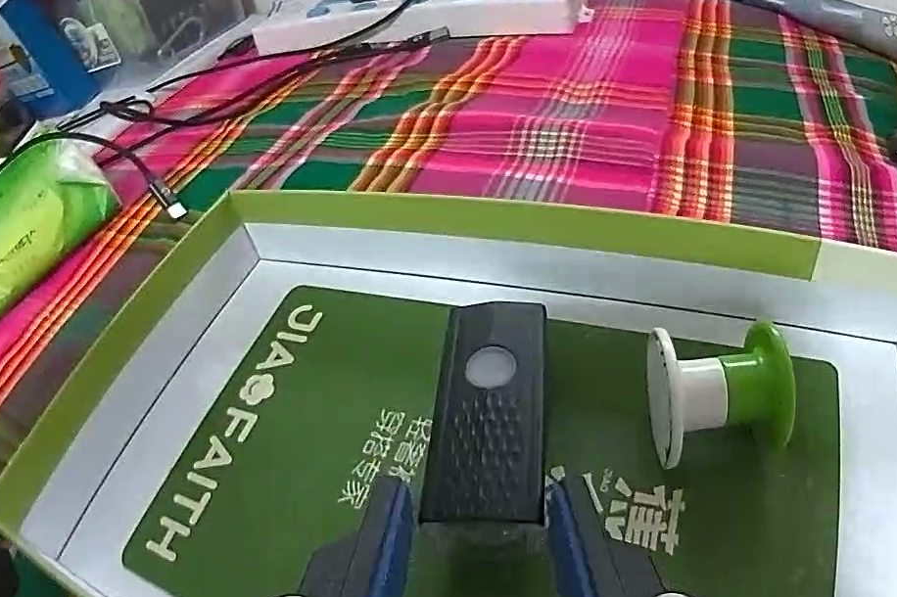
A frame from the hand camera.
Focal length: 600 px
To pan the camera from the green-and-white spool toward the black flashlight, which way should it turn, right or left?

left

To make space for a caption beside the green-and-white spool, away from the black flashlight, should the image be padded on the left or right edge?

right

